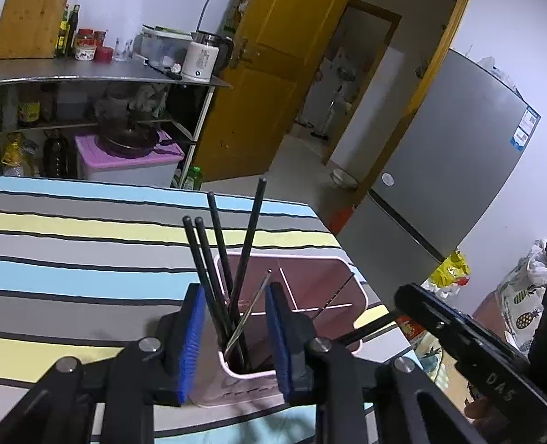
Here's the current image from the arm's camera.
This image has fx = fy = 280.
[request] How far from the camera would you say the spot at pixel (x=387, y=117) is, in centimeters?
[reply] 260.3 cm
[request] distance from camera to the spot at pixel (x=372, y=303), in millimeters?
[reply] 467 mm
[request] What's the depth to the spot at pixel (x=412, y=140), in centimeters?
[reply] 105.3 cm
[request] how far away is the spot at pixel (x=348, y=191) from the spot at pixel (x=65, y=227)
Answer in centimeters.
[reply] 278.9 cm
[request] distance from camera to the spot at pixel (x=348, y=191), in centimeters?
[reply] 286.4 cm
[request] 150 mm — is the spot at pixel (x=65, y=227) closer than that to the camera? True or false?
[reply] False
